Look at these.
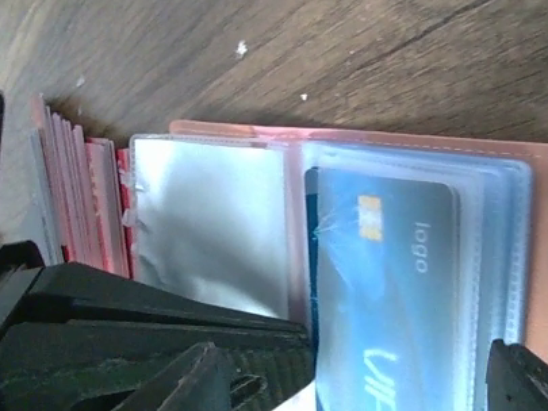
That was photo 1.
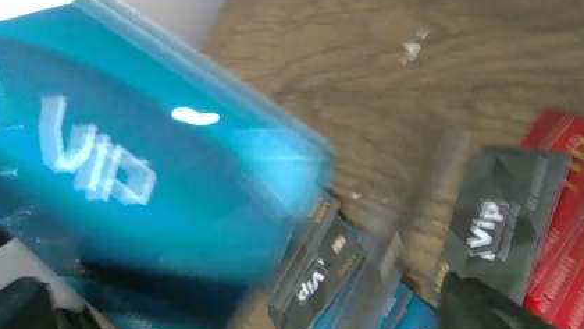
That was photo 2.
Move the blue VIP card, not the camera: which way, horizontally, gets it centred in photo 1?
left
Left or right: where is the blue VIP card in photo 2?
left
